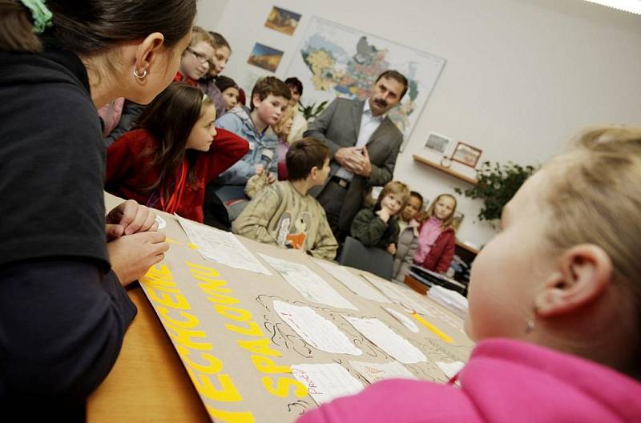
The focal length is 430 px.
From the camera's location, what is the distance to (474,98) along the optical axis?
14.4 ft

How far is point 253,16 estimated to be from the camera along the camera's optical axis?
4.56 meters

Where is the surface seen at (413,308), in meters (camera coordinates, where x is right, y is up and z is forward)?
(0.35, -0.36, 1.59)

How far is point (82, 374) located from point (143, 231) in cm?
39

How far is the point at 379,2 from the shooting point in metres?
4.45

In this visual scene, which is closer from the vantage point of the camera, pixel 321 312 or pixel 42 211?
pixel 42 211

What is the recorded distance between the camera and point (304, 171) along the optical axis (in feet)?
7.55

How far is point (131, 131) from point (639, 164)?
165 centimetres

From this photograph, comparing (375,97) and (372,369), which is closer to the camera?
(372,369)

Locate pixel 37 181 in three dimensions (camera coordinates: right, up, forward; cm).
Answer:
(-31, 3, 46)

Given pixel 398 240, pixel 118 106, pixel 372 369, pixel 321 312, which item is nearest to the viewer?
pixel 372 369

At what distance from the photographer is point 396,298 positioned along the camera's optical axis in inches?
63.2

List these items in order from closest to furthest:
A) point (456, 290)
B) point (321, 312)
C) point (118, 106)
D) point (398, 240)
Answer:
point (321, 312) < point (118, 106) < point (456, 290) < point (398, 240)

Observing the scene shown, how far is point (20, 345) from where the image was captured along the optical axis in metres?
0.44

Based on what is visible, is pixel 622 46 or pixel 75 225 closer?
pixel 75 225

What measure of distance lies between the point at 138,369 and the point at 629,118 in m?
4.98

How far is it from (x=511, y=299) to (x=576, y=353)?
0.23 ft

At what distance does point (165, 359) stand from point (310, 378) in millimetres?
222

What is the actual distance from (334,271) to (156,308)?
912mm

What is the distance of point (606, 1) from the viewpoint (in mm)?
3455

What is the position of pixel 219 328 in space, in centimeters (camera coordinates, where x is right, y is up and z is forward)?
(-17, -19, 71)

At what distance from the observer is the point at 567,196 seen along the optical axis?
1.32ft

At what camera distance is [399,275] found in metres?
3.77
